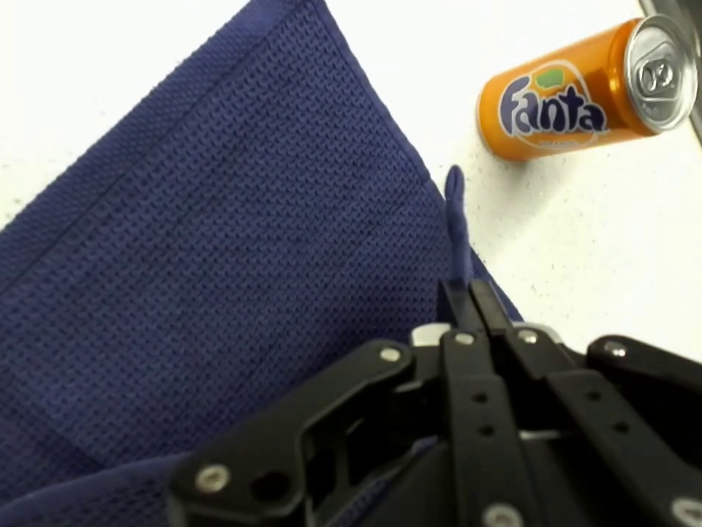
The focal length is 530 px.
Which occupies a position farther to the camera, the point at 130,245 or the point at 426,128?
the point at 426,128

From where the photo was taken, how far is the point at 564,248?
0.368m

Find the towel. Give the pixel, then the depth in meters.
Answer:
(203, 220), 0.251 meters

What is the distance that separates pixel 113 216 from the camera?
0.234 metres

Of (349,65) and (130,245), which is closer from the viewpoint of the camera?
(130,245)

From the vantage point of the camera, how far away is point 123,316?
9.32 inches

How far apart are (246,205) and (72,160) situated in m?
0.075

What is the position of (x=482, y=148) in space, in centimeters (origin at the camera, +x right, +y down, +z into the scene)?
(8.2, -7.2, 33.0)

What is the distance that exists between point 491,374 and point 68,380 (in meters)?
0.192

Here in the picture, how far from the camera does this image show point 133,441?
0.790ft

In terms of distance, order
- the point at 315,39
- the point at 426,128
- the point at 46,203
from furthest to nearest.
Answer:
the point at 426,128
the point at 315,39
the point at 46,203

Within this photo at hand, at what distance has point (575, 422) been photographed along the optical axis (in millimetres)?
90

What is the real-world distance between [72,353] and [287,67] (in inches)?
6.47

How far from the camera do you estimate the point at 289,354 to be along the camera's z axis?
0.898ft

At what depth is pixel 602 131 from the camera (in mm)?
261

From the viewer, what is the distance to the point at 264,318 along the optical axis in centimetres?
26.6

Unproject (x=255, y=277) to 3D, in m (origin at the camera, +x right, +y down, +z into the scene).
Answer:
(-0.047, 0.007, 0.264)

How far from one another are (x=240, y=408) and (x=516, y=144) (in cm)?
21.2

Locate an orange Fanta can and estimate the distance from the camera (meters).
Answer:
[547,103], 0.275 meters
